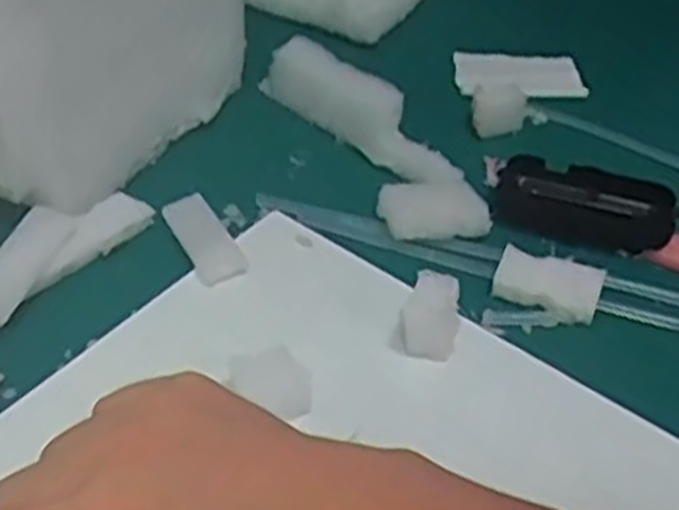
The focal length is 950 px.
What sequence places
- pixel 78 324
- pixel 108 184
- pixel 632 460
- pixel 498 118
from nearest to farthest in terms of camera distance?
pixel 632 460
pixel 78 324
pixel 108 184
pixel 498 118

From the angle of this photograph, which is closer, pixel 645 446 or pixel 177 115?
pixel 645 446

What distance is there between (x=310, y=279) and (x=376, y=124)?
0.14 metres

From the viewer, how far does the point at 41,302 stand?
54.2 cm

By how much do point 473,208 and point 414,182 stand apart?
0.04 m

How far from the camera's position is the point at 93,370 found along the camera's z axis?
507 mm

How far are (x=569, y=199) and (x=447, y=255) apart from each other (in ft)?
0.34

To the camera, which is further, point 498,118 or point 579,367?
point 498,118

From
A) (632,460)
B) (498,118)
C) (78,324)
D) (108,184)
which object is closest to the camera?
(632,460)

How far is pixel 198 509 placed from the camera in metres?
0.29

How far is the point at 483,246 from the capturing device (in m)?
0.59

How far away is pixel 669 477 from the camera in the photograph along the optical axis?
477 mm

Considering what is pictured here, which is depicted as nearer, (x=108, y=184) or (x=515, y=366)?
(x=515, y=366)

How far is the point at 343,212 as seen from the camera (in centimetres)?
60.7

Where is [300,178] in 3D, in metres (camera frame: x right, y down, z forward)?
(-0.027, -0.052, 0.640)

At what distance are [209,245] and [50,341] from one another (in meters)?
0.11

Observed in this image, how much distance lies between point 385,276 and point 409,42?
29.9cm

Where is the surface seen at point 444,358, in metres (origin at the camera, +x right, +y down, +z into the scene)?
(0.057, 0.056, 0.512)

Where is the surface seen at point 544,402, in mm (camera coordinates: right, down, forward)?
(107, 77, 498)

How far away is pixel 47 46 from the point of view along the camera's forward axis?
523 mm

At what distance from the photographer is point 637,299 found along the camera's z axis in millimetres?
564

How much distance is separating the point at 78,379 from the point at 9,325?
1.99 inches

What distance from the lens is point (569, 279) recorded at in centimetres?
55.6
